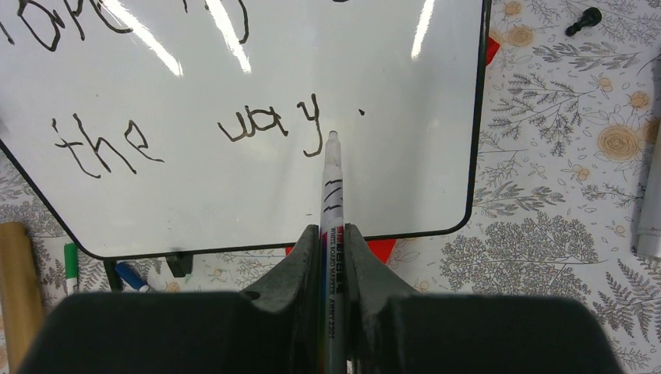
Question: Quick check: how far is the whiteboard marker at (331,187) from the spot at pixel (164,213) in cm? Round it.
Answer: 23 cm

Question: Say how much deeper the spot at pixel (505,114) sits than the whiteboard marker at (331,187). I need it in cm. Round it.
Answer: 23 cm

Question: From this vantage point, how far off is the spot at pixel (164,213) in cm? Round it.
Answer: 32 cm

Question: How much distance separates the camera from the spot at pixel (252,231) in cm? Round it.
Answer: 34 cm

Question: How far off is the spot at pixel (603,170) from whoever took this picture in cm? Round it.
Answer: 35 cm

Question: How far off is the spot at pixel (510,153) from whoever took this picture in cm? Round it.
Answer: 37 cm

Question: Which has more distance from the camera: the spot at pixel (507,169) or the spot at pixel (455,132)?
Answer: The spot at pixel (507,169)

